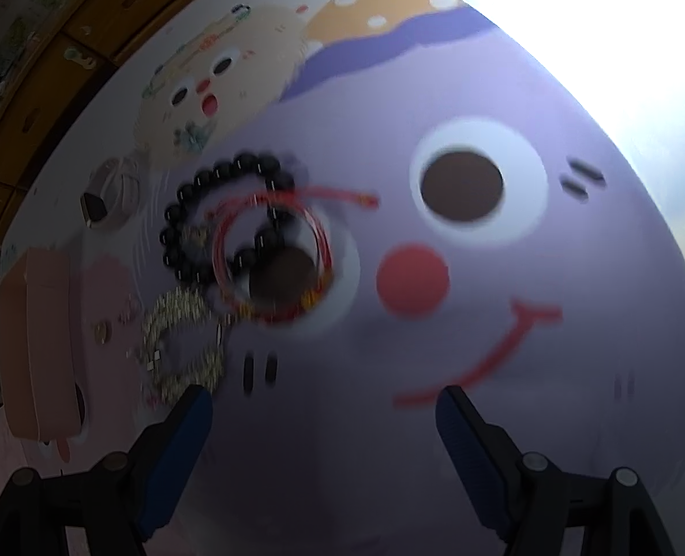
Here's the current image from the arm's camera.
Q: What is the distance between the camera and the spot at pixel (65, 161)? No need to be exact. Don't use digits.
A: twelve inches
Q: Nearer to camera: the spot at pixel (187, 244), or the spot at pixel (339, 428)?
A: the spot at pixel (339, 428)
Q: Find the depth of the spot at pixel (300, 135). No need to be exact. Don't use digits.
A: eight inches
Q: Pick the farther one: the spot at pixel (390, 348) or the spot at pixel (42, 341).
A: the spot at pixel (42, 341)
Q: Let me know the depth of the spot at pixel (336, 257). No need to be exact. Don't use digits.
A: seven inches
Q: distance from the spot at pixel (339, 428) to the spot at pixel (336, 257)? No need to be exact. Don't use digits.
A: three inches
